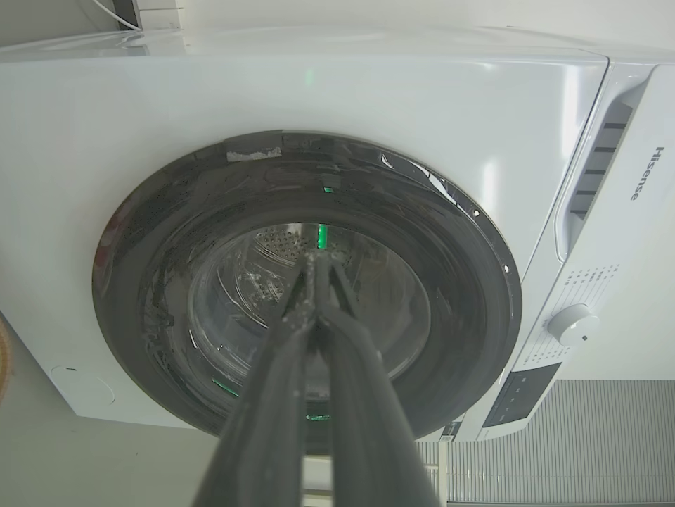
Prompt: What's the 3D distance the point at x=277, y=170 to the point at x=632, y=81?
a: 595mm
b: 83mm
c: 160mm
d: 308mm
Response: d

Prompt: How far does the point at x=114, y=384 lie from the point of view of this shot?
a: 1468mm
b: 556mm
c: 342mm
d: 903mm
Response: b

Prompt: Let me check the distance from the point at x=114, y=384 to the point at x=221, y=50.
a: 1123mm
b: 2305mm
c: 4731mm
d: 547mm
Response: d

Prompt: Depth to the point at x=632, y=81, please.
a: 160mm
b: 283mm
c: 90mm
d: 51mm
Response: b

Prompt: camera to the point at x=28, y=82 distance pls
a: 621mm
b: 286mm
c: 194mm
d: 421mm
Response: b

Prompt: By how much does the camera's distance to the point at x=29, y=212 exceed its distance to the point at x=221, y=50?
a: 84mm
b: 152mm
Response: a

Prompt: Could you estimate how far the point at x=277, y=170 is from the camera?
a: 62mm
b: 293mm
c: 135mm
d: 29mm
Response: b

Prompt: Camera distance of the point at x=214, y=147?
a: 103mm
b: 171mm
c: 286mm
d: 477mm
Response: c

